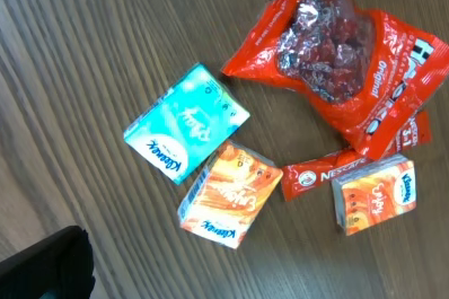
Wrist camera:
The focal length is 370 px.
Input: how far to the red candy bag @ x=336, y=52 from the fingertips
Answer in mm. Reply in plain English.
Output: The gap from the gripper tips to the red candy bag @ x=336, y=52 is around 195 mm.
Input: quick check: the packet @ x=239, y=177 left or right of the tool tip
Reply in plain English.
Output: Aligning the TCP with the packet @ x=239, y=177 requires a shift to the left.
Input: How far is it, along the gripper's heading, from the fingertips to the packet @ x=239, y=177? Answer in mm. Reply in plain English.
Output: Only counting the approach direction, the packet @ x=239, y=177 is forward of the fingertip plane by 157 mm.
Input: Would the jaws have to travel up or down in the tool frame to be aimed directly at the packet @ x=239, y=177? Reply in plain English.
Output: To aim directly at the packet @ x=239, y=177, the end effector must shift, in its own frame, down.
